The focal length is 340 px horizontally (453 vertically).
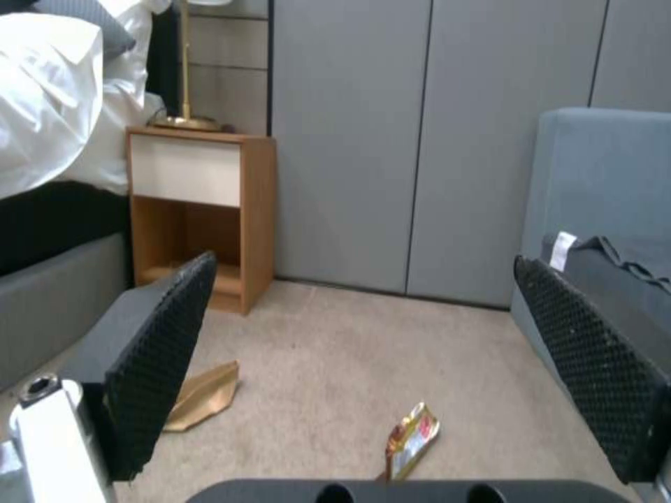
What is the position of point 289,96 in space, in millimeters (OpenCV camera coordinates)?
(-180, -453, 1322)

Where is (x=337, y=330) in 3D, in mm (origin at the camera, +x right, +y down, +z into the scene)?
(8, 187, 1085)

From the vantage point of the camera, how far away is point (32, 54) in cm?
74.8

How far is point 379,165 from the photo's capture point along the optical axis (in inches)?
51.70

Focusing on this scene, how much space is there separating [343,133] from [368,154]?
0.115 m

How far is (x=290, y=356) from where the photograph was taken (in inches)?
37.00

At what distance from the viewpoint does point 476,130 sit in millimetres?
1210

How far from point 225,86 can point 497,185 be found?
1076 millimetres

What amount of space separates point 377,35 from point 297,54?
0.986 ft

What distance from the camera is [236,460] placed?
2.077 feet

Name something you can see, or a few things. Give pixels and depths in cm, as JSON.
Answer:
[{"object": "yellow snack wrapper", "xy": [412, 439], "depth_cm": 70.6}]

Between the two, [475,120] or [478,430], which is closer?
[478,430]

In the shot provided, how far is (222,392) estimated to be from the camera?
30.88 inches

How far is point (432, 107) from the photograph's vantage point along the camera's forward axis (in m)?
1.225

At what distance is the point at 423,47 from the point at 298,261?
78.2 centimetres

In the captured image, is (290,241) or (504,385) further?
(290,241)

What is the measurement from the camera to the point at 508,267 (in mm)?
1300
